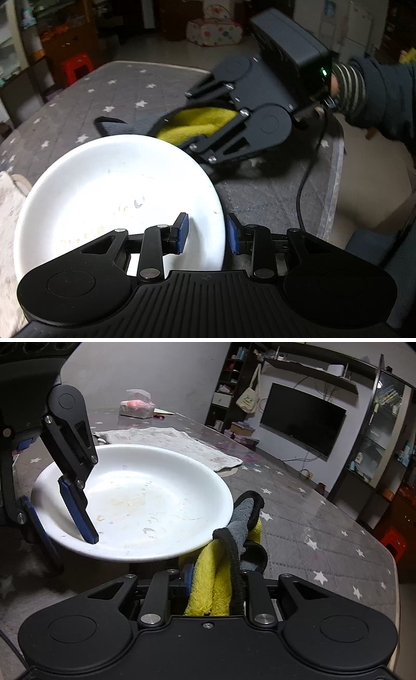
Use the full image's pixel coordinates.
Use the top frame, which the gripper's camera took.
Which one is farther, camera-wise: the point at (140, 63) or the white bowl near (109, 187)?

point at (140, 63)

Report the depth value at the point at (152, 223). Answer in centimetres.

17.2

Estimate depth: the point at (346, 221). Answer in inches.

35.4

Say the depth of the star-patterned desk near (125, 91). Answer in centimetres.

37.4

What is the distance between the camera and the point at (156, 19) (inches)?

137.5

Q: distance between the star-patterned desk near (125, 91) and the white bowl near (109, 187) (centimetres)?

27.4

